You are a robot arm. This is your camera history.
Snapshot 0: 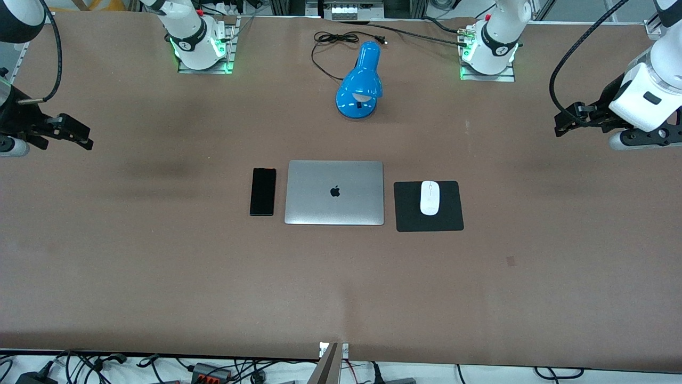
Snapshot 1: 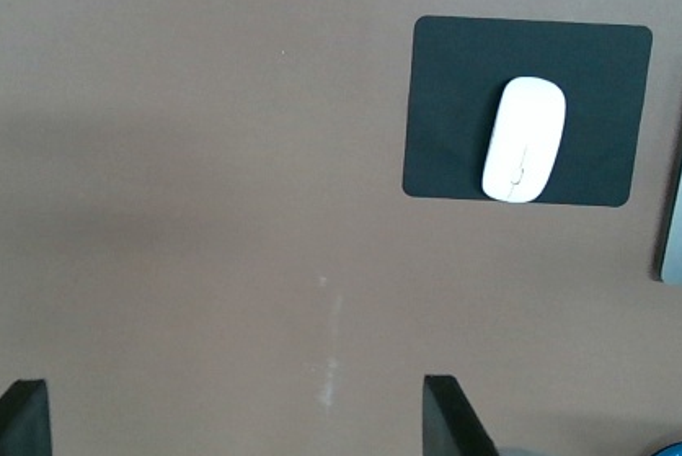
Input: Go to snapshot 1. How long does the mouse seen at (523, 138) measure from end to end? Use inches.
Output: I make the mouse seen at (523, 138) about 4.3 inches.
